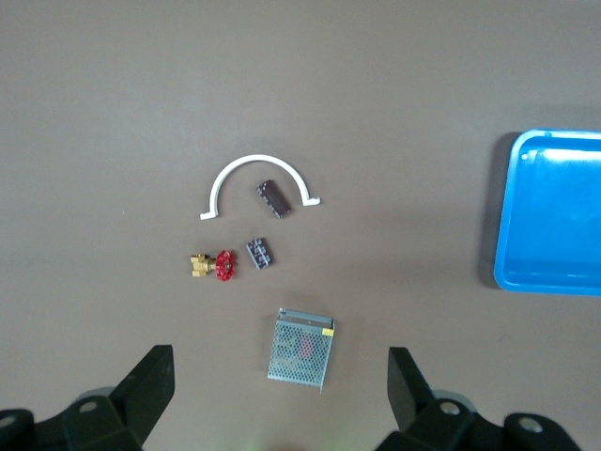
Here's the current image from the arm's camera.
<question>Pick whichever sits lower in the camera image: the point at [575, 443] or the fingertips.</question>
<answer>the point at [575, 443]</answer>
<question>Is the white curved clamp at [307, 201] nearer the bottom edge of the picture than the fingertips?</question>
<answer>no</answer>
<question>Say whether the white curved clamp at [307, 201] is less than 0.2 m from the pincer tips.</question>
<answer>no</answer>
